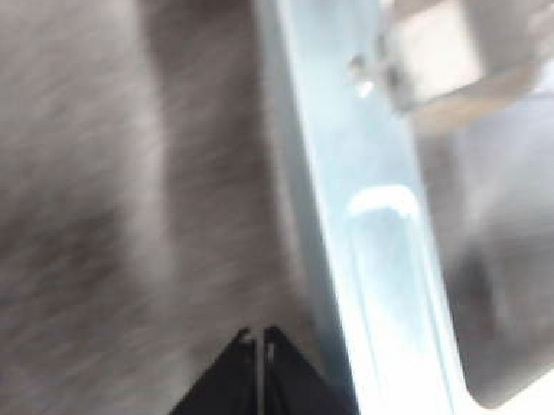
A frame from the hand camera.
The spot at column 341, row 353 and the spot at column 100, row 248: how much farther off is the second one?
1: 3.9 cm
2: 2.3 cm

2

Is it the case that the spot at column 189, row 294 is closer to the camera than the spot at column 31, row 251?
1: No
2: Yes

1

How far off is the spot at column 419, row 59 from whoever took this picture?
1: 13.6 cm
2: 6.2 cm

1

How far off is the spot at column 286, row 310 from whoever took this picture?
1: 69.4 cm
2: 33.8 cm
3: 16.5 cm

3

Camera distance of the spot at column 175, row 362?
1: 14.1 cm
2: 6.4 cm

1

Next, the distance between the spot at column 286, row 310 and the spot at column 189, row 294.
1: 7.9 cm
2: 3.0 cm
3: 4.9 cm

2

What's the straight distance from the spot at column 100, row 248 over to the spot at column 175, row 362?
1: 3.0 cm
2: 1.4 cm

1

